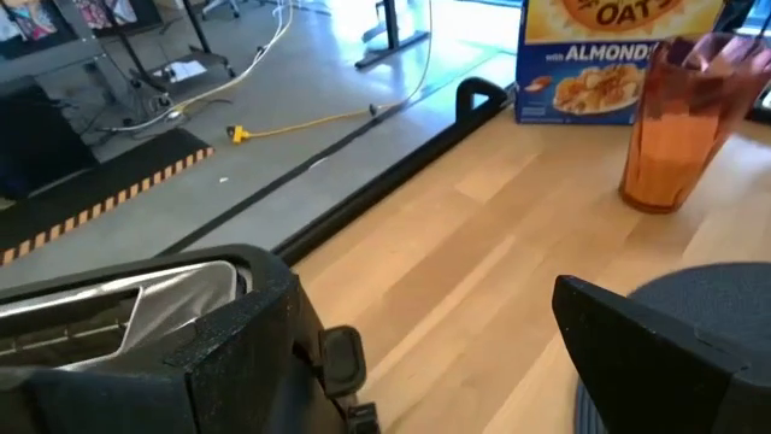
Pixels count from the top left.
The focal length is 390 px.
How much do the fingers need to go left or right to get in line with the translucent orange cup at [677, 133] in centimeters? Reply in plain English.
My estimate is 24.5 centimetres right.
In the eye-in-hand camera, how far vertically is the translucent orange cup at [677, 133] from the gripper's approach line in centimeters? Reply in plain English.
It's 1.1 centimetres up.
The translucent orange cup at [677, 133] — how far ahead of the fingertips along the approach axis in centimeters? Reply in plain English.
The translucent orange cup at [677, 133]: 25.4 centimetres.
